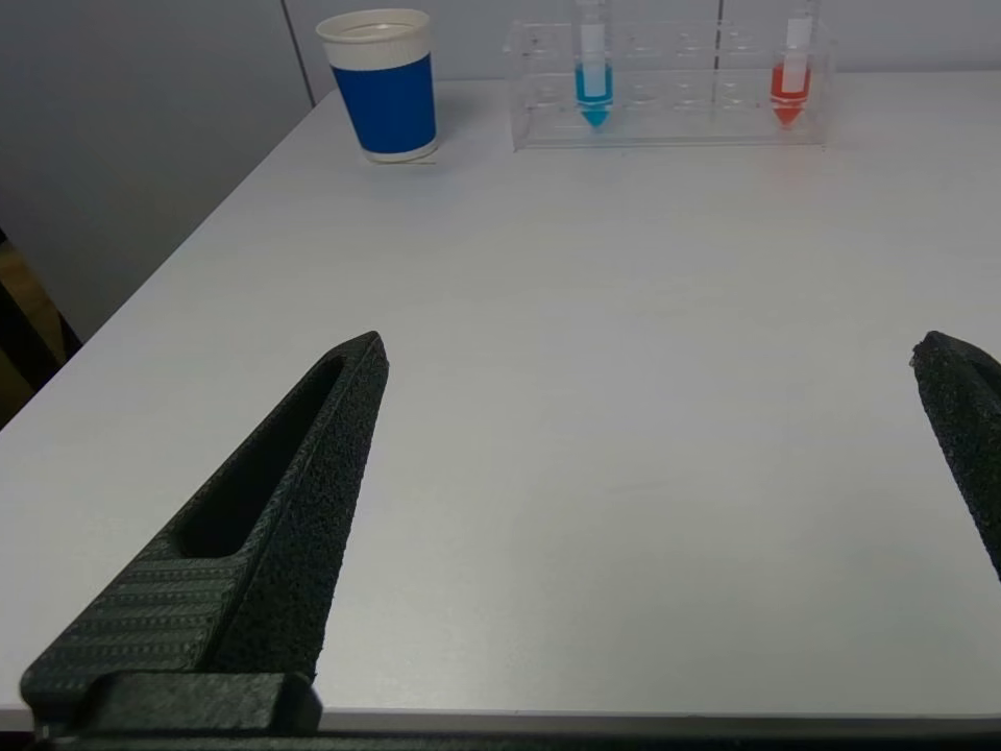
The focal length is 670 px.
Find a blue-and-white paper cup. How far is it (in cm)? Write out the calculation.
Pixel: (375, 40)
Edges: (340, 88), (432, 83)
Size in pixels = √((432 - 340)² + (88 - 83)²) = 92 px
True size ≈ 6.4 cm
Distance = focal length · true size / size in pixels = 670 · 6.4 / 92 = 46.6 cm
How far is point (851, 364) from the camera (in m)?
0.319
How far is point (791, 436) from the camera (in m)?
0.285
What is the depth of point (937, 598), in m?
0.227
